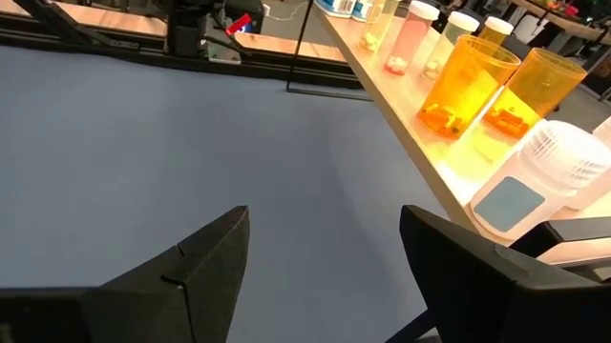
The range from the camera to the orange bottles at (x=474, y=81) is 21.0cm.
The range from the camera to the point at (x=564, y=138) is 14.2cm.
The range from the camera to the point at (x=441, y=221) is 9.4cm.
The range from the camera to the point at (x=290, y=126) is 44.2cm.
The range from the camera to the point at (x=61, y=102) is 35.7cm.
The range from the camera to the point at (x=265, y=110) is 45.3cm.
